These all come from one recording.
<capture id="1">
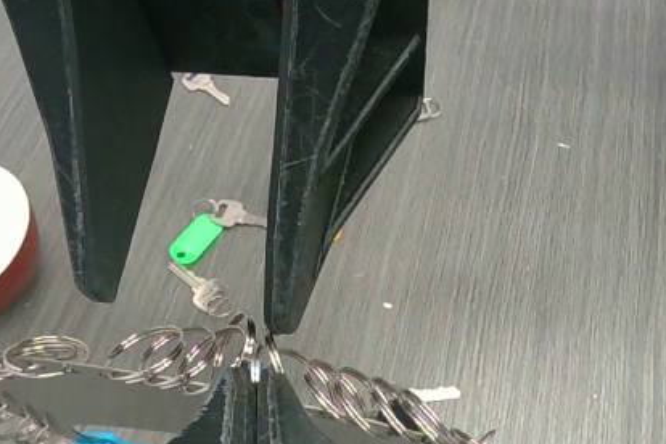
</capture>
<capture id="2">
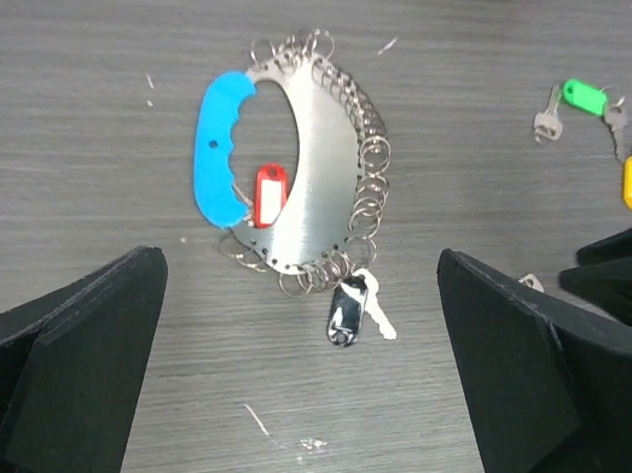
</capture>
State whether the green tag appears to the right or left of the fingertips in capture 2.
Right
